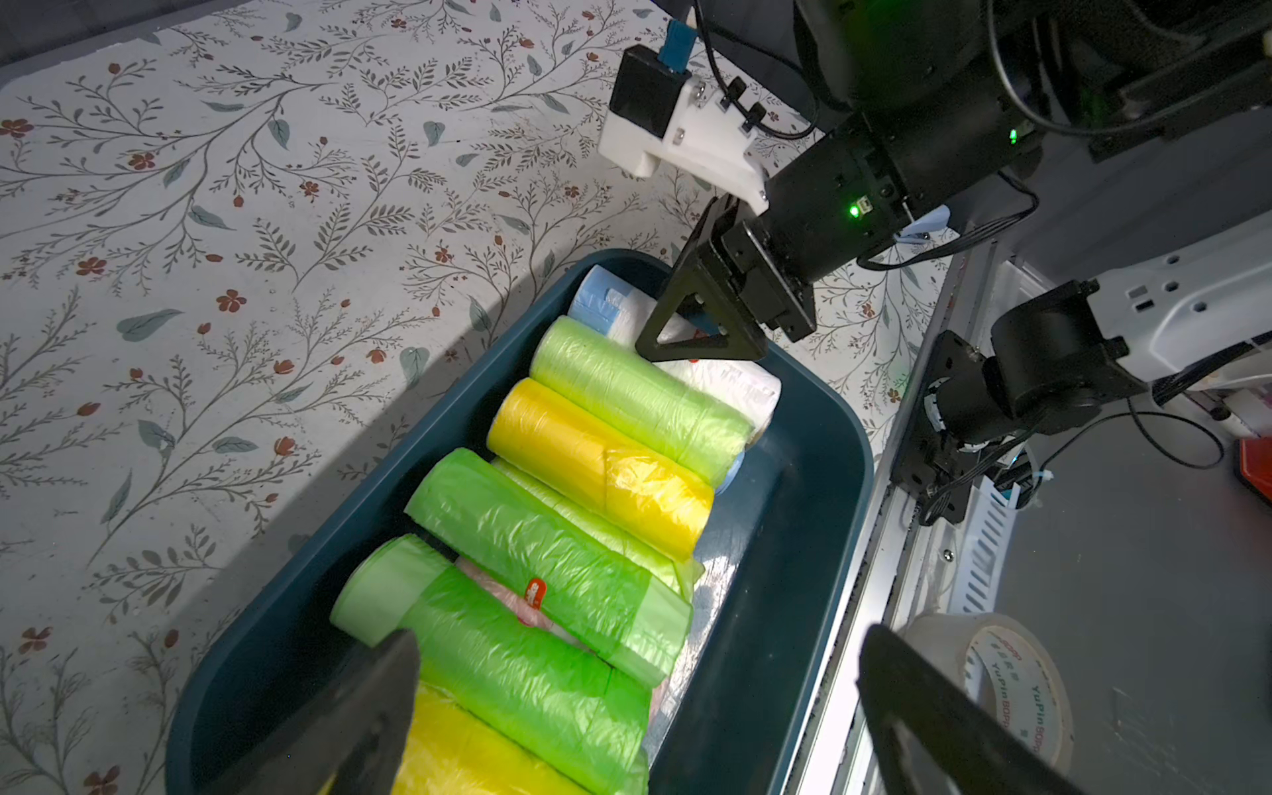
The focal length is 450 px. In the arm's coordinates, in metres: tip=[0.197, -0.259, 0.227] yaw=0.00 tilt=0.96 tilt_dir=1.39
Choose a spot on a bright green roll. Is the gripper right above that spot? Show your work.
Bright green roll: pixel (544, 659)
Where the gripper would land: (563, 641)
Offset right in the image ~ -0.008 m
Offset up in the image ~ -0.007 m
Image right, in the arm's axes = (cos(yaw), sin(yaw)) = (cos(0.00), sin(0.00)) = (1.000, 0.000)
Image up, in the arm's axes = (-sin(yaw), cos(yaw)) = (0.000, 1.000)
Move = offset right * image right + offset up * image up = -0.008 * (1.000, 0.000) + (-0.007) * (0.000, 1.000) = (-0.008, -0.007) m
Goal = tip + move = (0.197, -0.259) + (-0.008, -0.007) = (0.189, -0.266) m
Distance to move = sqrt((-0.008)**2 + (-0.007)**2) = 0.011 m
Lined up (within 0.02 m)? 0.011 < 0.02, so yes
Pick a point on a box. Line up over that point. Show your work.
Box: pixel (791, 550)
Where the gripper would land: (563, 641)
Offset right in the image ~ 0.164 m
Offset up in the image ~ 0.053 m
Image right, in the arm's axes = (cos(yaw), sin(yaw)) = (cos(0.00), sin(0.00)) = (1.000, 0.000)
Image up, in the arm's axes = (-sin(yaw), cos(yaw)) = (0.000, 1.000)
Move = offset right * image right + offset up * image up = 0.164 * (1.000, 0.000) + 0.053 * (0.000, 1.000) = (0.164, 0.053) m
Goal = tip + move = (0.197, -0.259) + (0.164, 0.053) = (0.361, -0.206) m
Distance to move = sqrt(0.164**2 + 0.053**2) = 0.172 m
Lined up to begin with (within 0.02 m)? 0.172 >= 0.02, so no
